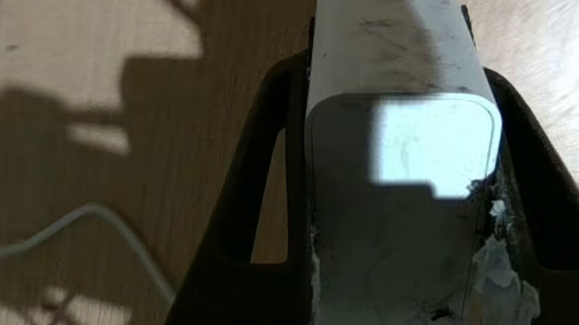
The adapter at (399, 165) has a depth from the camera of 9.6 centimeters.
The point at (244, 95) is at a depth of 22.2 centimeters.
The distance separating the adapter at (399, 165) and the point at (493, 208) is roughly 1.7 centimeters.
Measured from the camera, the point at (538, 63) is 19.6 centimeters away.
